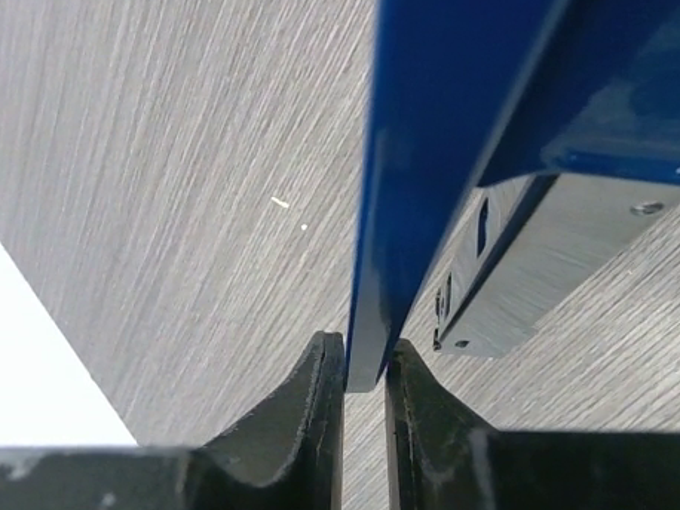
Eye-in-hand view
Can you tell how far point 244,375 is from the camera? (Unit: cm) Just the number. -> 32.2
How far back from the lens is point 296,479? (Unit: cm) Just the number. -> 5.5
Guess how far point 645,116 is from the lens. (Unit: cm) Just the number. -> 6.0
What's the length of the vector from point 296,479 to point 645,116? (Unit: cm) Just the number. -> 5.2
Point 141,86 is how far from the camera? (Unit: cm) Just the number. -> 32.2
